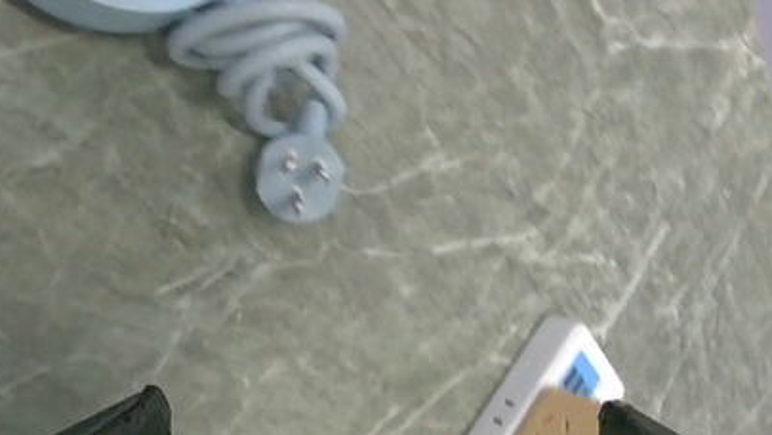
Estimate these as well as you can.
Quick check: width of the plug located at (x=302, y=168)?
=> 3.4 centimetres
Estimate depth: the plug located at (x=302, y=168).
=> 30.3 centimetres
